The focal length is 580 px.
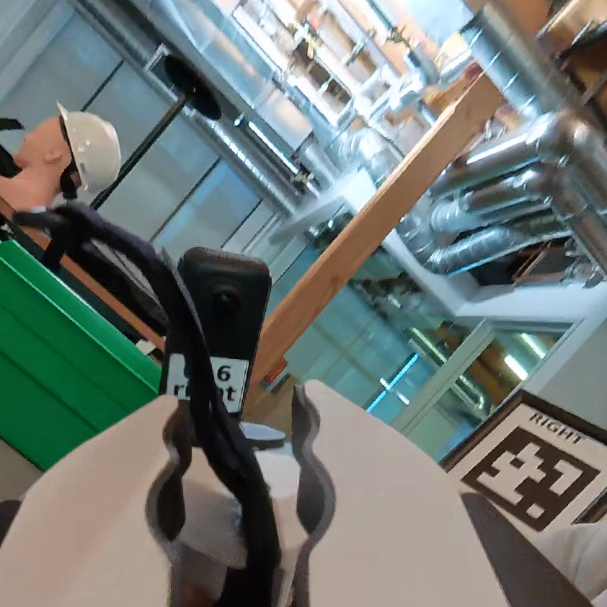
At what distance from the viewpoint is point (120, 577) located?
7.0 centimetres

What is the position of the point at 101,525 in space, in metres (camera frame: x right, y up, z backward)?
(-0.030, -0.034, -0.079)

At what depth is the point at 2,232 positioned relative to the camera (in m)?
1.855

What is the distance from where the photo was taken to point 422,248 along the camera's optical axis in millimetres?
4595

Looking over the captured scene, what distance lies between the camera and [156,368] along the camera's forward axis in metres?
0.606

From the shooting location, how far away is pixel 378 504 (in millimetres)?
88

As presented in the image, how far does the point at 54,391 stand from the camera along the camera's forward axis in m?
0.395

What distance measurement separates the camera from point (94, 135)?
1842 millimetres

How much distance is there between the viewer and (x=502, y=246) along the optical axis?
13.053 ft

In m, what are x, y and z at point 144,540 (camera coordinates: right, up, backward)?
(-0.023, -0.035, -0.077)

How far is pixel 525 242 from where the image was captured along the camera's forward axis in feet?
12.385
